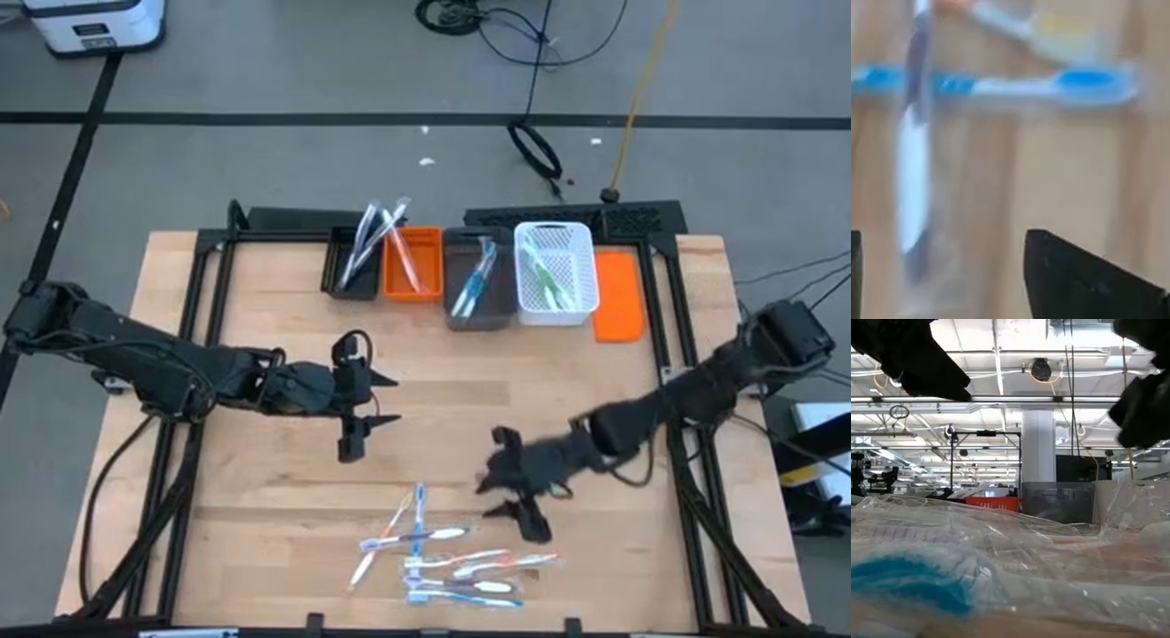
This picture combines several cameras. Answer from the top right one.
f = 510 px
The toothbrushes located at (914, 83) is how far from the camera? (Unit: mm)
The depth is 231 mm.
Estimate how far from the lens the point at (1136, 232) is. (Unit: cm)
Somewhere near 19.5 cm.
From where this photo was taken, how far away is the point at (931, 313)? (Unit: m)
Maybe 0.184 m.
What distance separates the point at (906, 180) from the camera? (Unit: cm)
The depth is 20.8 cm.
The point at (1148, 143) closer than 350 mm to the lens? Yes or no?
Yes
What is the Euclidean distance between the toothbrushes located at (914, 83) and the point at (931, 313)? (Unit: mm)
Roughly 104 mm in a straight line.
